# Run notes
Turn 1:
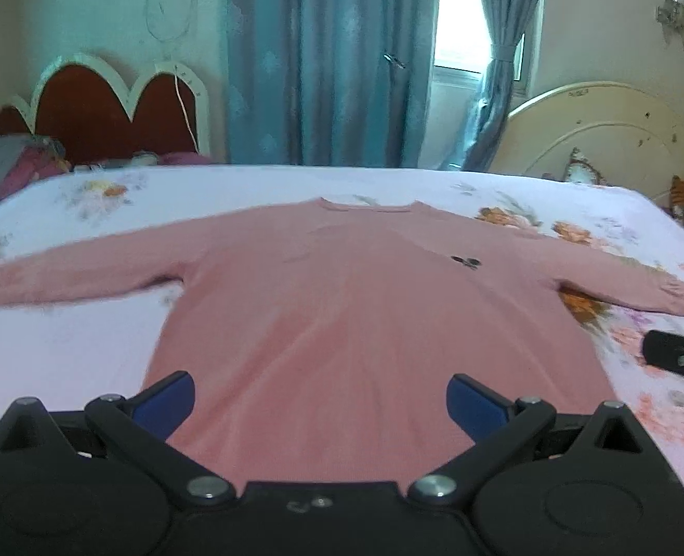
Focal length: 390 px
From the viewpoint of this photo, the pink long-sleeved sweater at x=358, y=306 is 17 inches away.
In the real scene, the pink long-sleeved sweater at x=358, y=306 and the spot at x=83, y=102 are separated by 72 inches, point to point.
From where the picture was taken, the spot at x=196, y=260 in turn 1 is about 19 inches away.
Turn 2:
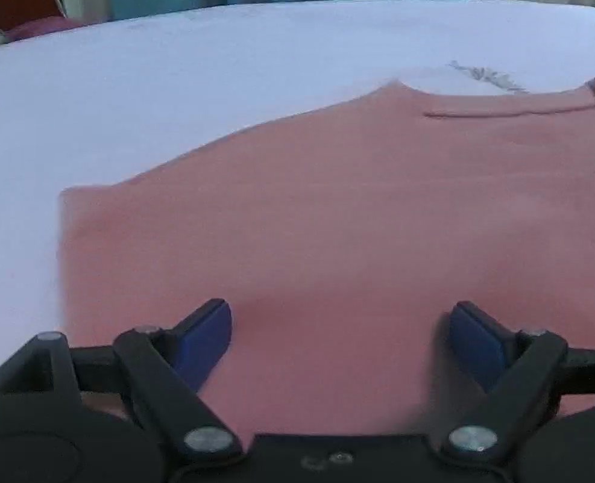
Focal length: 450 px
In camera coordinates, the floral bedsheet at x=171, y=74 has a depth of 11 inches.
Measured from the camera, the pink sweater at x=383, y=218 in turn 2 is 7 inches away.
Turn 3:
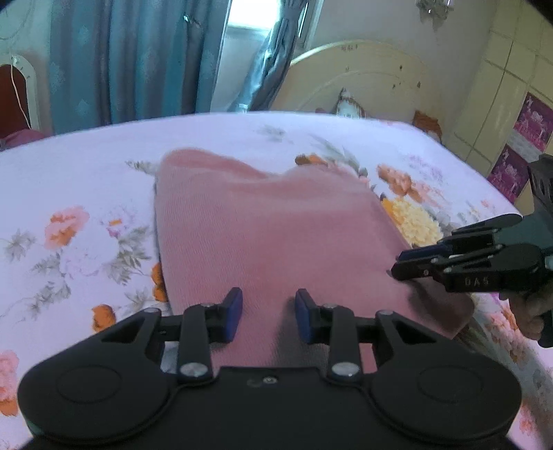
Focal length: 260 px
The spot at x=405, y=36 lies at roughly 47 inches from the camera.
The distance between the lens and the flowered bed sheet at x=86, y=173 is 10 inches.
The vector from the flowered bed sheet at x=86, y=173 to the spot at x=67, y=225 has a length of 4 inches.
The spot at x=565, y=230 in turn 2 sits 7 inches from the camera.
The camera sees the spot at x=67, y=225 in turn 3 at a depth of 8 inches.
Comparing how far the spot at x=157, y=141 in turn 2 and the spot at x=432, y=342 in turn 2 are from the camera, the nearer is the spot at x=432, y=342 in turn 2.
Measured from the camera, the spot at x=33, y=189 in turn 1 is 28 inches away.
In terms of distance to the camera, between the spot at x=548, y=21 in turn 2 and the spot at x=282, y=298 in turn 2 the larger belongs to the spot at x=548, y=21 in turn 2.
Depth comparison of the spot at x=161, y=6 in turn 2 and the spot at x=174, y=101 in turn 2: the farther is the spot at x=161, y=6 in turn 2.
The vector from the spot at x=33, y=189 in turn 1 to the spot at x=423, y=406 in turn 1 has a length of 38 inches.
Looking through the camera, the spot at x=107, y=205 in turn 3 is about 9 inches away.
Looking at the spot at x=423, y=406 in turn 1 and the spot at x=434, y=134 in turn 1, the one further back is the spot at x=434, y=134 in turn 1.
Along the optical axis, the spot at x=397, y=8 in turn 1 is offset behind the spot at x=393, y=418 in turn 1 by 37 inches.
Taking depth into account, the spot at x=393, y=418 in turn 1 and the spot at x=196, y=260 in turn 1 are 13 inches apart.
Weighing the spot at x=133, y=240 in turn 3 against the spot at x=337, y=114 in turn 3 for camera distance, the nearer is the spot at x=133, y=240 in turn 3.
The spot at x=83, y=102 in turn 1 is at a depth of 56 inches.
